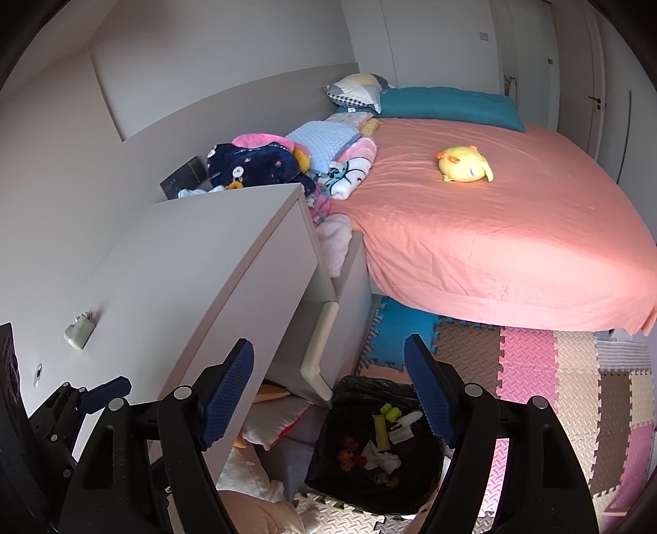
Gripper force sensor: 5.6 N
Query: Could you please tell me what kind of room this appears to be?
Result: A bedroom
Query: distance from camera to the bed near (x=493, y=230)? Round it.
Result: approx. 62 centimetres
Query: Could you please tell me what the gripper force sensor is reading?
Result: 5.6 N
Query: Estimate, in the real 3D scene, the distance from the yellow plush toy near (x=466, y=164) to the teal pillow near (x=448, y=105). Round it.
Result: approx. 100 centimetres
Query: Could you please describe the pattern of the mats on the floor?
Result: The floor mats form a patchwork of differently coloured, textured tiles with interlocking jigsaw-like edges.
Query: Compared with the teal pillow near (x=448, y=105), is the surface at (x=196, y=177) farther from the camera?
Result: no
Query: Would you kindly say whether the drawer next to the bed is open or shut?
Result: It is open
